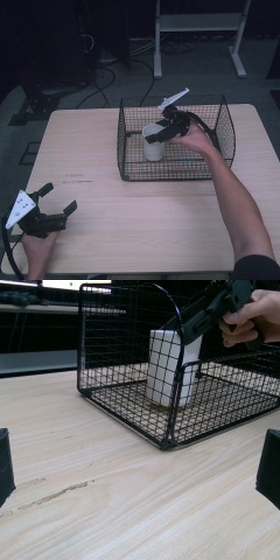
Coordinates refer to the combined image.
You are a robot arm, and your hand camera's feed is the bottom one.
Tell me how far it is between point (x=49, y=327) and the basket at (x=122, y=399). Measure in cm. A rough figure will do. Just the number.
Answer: 173
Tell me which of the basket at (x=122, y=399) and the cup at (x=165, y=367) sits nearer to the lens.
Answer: cup
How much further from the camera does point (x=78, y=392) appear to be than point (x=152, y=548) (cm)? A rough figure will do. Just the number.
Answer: 25
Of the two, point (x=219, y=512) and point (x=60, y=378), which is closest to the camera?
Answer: point (x=219, y=512)
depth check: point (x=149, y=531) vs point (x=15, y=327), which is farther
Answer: point (x=15, y=327)
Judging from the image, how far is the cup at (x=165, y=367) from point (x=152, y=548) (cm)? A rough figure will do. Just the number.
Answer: 23
